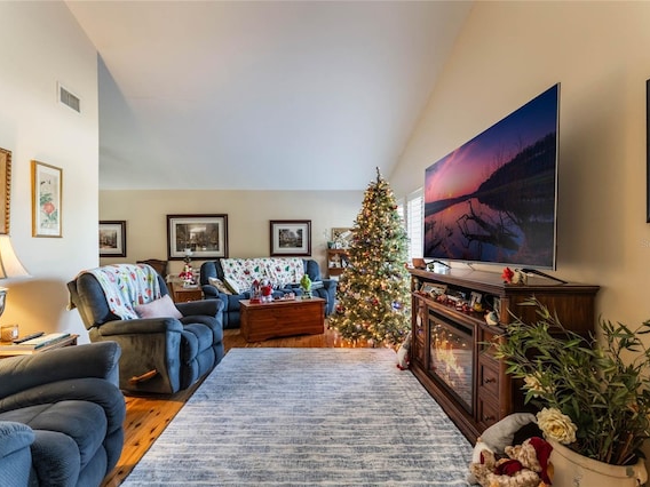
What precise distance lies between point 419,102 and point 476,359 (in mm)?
3498

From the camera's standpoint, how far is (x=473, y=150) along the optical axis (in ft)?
8.34

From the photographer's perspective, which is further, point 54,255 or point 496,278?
point 54,255

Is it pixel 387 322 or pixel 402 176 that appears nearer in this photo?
pixel 387 322

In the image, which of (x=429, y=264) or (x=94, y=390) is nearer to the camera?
(x=94, y=390)

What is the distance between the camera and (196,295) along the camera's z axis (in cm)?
562

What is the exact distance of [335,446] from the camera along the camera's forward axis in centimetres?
205

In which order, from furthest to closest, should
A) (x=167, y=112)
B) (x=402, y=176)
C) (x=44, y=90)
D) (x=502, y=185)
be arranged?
(x=402, y=176)
(x=167, y=112)
(x=44, y=90)
(x=502, y=185)

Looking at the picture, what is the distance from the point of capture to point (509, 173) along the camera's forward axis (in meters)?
2.11

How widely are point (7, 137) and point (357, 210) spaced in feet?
18.1

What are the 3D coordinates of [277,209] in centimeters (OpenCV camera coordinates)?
(-103, -73, 682)

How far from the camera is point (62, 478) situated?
1243mm

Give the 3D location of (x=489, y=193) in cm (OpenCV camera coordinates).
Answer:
(117, -36, 232)

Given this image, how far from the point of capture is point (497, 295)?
1.92 m

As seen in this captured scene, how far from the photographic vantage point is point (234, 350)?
3.87m

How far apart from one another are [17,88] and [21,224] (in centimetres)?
109

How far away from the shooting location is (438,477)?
5.94ft

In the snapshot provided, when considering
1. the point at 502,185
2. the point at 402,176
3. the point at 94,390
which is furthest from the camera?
the point at 402,176

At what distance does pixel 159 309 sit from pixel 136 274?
0.48 meters

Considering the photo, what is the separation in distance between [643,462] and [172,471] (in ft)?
7.63

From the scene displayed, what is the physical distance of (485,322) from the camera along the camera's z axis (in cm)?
200

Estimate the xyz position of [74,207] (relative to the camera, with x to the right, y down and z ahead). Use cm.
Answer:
(-259, -37, 322)

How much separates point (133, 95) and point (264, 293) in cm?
314
